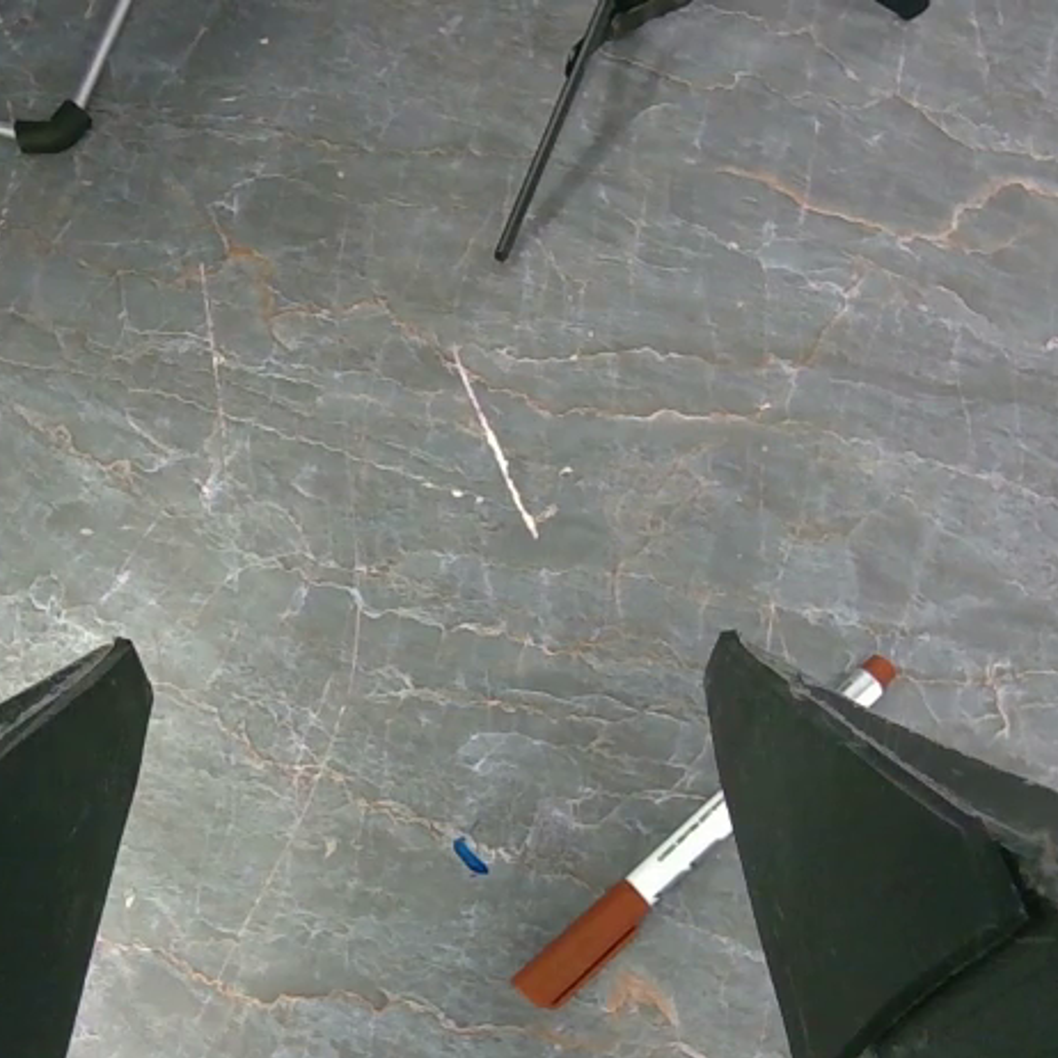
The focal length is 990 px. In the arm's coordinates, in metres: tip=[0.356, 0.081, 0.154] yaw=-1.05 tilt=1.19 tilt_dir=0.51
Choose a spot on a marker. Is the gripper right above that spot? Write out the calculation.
Marker: at (601, 933)
Spot straight below the gripper: (418, 757)
Error right in the image ≈ 0.050 m
Error up in the image ≈ -0.047 m
Image right, in the arm's axes = (cos(yaw), sin(yaw)) = (cos(-1.05), sin(-1.05)) = (0.498, -0.867)
Image up, in the arm's axes = (-sin(yaw), cos(yaw)) = (0.867, 0.498)
Move = error right × image right + error up × image up = 0.050 × (0.498, -0.867) + (-0.047) × (0.867, 0.498) = (-0.016, -0.067) m
New position = tip + move = (0.356, 0.081) + (-0.016, -0.067) = (0.340, 0.014) m
Distance to move = √((-0.016)² + (-0.067)²) = 0.069 m
Lined up (within 0.02 m)? 0.069 ≥ 0.02, so no
